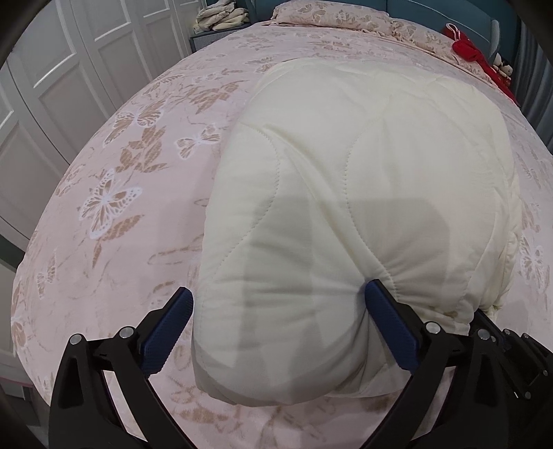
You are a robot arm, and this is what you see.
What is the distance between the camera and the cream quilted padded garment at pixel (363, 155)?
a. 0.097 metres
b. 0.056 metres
a
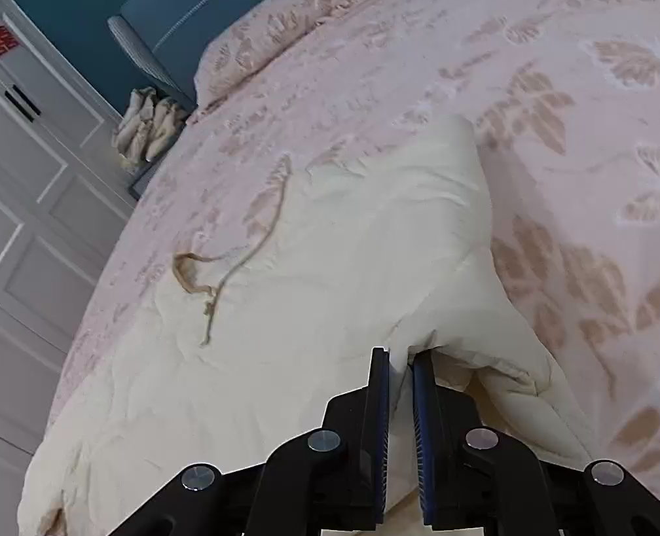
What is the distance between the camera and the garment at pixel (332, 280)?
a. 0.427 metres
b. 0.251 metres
b
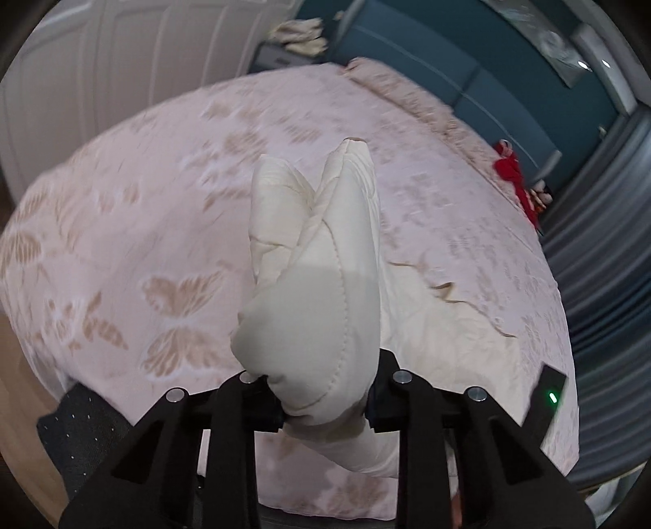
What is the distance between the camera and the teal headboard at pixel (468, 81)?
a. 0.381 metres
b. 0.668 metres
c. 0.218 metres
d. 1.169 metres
d
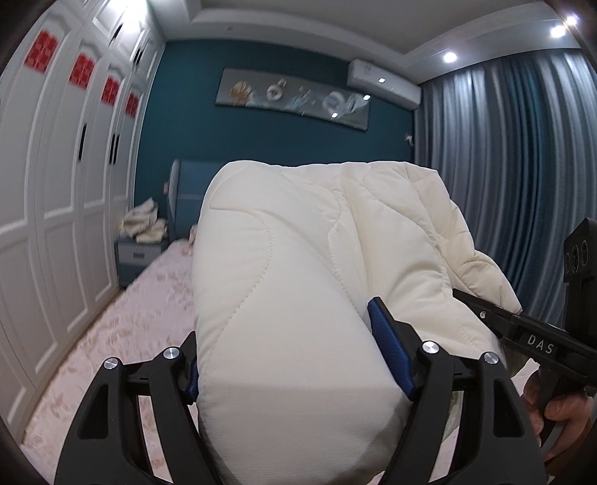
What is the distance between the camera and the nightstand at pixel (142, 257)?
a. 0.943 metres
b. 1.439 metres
b
